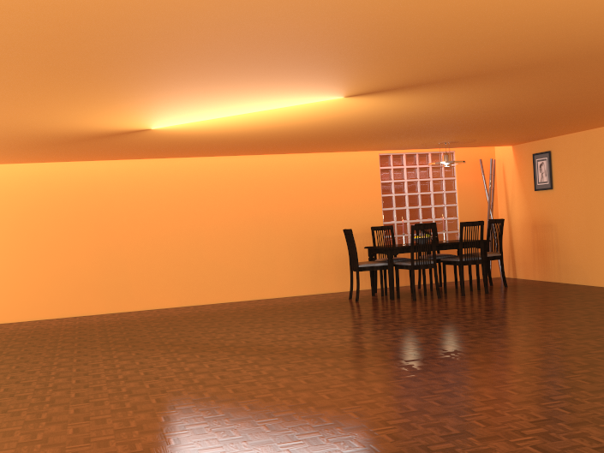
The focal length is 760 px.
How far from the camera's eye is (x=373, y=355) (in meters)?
4.99

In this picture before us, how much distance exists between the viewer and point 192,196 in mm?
9026

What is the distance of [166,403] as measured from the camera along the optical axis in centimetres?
401

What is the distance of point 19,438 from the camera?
138 inches

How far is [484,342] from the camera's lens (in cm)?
523

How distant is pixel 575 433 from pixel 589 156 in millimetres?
5860

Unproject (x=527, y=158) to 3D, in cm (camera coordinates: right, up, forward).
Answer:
(280, 84, 941)

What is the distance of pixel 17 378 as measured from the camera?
5.05 meters

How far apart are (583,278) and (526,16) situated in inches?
233

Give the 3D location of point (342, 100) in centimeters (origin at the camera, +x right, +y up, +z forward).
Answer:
(27, 85, 515)

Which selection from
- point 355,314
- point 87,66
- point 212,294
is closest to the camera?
point 87,66

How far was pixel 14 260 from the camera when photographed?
27.8 feet

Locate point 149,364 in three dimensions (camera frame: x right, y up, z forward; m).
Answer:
(-1.05, -0.95, 5.23)

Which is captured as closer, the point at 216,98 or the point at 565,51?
the point at 565,51

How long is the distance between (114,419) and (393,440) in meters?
1.47

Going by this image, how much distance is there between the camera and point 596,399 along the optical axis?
350 cm

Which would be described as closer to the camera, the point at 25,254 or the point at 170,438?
the point at 170,438

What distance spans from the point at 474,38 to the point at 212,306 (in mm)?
5791

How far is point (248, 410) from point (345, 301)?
477cm

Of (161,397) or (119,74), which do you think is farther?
(161,397)

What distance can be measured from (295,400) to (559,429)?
4.47 ft

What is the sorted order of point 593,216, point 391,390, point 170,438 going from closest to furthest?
point 170,438 < point 391,390 < point 593,216

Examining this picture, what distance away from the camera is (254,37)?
129 inches
